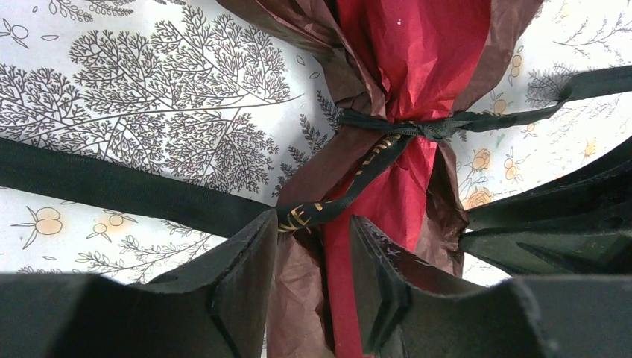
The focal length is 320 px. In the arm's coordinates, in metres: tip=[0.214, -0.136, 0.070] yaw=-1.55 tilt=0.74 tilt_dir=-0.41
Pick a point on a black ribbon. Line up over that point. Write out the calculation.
Black ribbon: pixel (112, 186)
Where the gripper would land: (311, 221)
Offset right in the image ≈ -0.092 m
Offset up in the image ≈ 0.012 m
Image right, in the arm's axes = (cos(yaw), sin(yaw)) = (cos(-1.55), sin(-1.55)) = (0.021, -1.000)
Image up, in the arm's axes = (-sin(yaw), cos(yaw)) = (1.000, 0.021)
Move = offset right · image right + offset up · image up = -0.092 · (0.021, -1.000) + 0.012 · (1.000, 0.021) = (0.010, 0.092) m
Target = tip + move = (0.214, -0.136) + (0.010, 0.092) = (0.224, -0.044) m
Distance to move = √(0.010² + 0.092²) = 0.093 m
Lined up before the move (within 0.02 m)? 0.093 ≥ 0.02, so no
